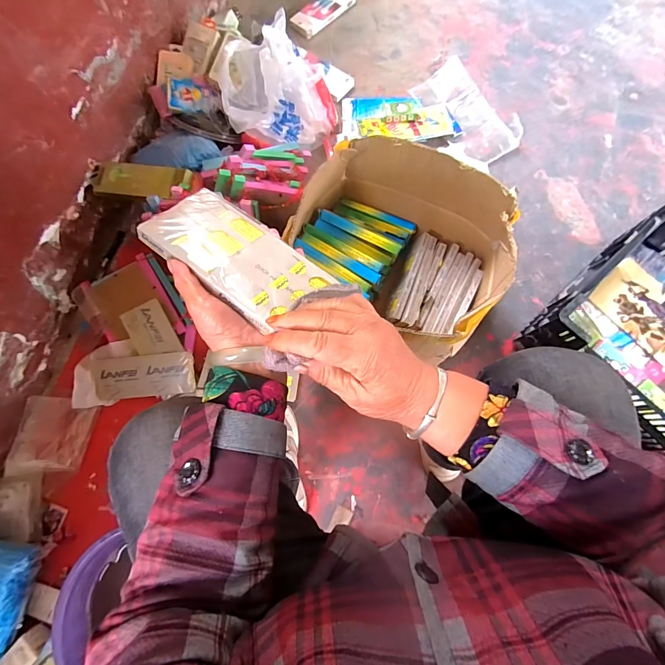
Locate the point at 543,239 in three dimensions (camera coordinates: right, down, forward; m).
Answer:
(0.523, -0.230, 0.904)

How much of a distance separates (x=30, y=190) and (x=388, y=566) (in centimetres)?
83.7

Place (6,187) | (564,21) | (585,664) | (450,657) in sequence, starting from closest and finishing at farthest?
(585,664)
(450,657)
(6,187)
(564,21)

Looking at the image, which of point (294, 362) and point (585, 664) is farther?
point (294, 362)

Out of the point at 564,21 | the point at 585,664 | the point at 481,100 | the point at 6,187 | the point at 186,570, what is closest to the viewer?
the point at 585,664

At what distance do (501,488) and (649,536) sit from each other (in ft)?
0.299

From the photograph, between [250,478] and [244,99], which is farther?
[244,99]

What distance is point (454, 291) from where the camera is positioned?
2.523 feet

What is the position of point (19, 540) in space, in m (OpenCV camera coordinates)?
(-0.610, 0.404, 0.696)

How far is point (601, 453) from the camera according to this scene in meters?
0.261

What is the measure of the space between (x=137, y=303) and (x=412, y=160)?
654mm

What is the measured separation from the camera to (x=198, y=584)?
25.5cm

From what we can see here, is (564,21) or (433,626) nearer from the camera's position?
(433,626)

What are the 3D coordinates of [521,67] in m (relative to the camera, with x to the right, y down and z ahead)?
(0.557, -0.782, 1.081)

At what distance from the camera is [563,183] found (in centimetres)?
95.9

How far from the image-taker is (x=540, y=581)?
8.77 inches

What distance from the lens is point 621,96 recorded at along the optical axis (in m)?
1.048

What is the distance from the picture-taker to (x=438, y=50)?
1084 millimetres

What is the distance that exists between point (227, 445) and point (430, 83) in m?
1.157

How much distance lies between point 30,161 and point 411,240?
76.7 centimetres

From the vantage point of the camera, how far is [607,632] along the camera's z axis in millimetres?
178

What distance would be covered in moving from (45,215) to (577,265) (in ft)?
3.830

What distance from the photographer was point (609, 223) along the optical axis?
0.924m
